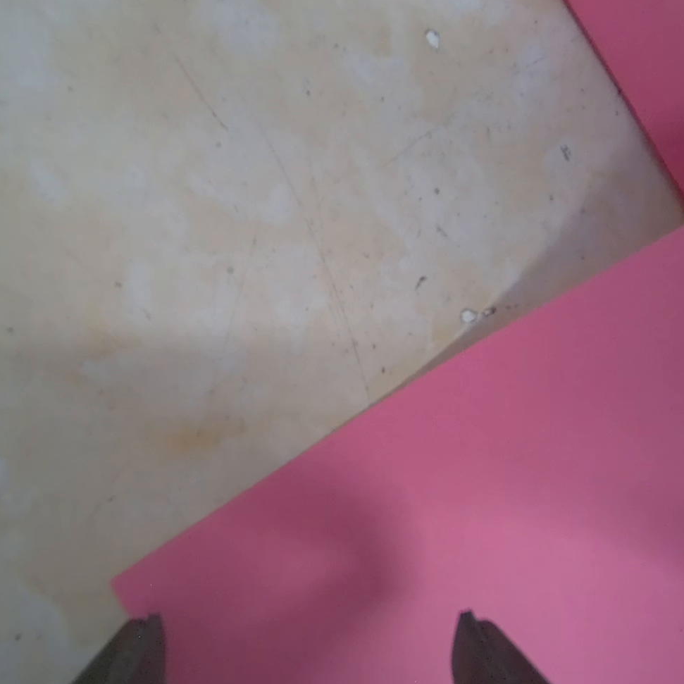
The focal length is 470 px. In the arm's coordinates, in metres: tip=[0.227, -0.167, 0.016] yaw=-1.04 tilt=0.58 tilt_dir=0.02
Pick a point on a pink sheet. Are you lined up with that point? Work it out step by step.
Pink sheet: pixel (667, 480)
Spot straight below the gripper: (285, 616)
Offset right in the image ≈ 0.101 m
Offset up in the image ≈ 0.022 m
Image right, in the arm's axes = (cos(yaw), sin(yaw)) = (cos(-1.04), sin(-1.04)) = (0.506, -0.862)
Image up, in the arm's axes = (-sin(yaw), cos(yaw)) = (0.862, 0.506)
Move = offset right * image right + offset up * image up = 0.101 * (0.506, -0.862) + 0.022 * (0.862, 0.506) = (0.070, -0.076) m
New position = tip + move = (0.227, -0.167) + (0.070, -0.076) = (0.297, -0.243) m
Length of the move = sqrt(0.070^2 + (-0.076)^2) = 0.103 m
Lined up (within 0.02 m)? 0.103 >= 0.02, so no
